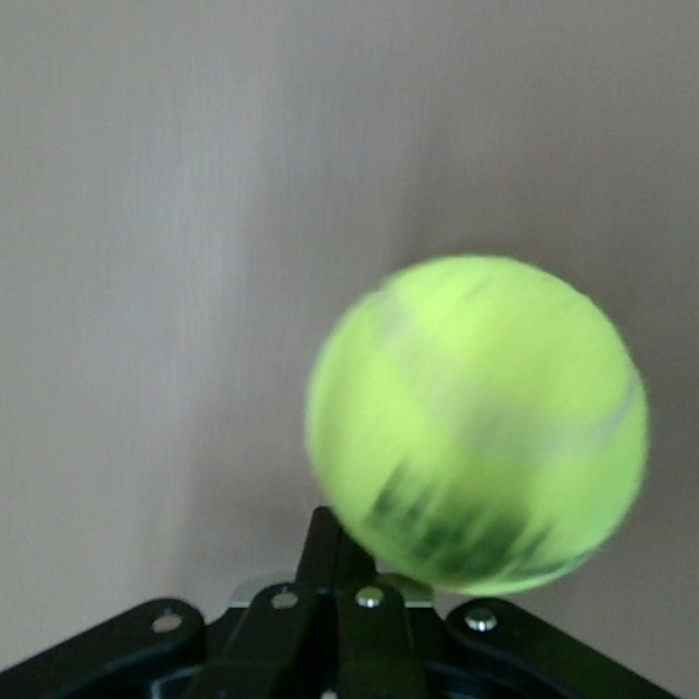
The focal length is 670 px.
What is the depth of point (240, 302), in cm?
15.8
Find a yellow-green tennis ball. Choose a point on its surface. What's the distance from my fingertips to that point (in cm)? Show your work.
Where the fingertips would meet: pixel (343, 545), depth ≈ 16.4 cm
Yellow-green tennis ball: pixel (477, 409), depth ≈ 12.8 cm
Forward = object depth − fingertip depth = 12.8 − 16.4 = -3.6 cm
Right of the fingertips ≈ 2.8 cm
Down from the fingertips ≈ -4.0 cm
Total distance = √(forward² + right² + down²) = √((-3.6)² + 2.8² + (-4.0)²) = 6.1 cm
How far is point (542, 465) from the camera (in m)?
0.128
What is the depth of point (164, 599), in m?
0.114
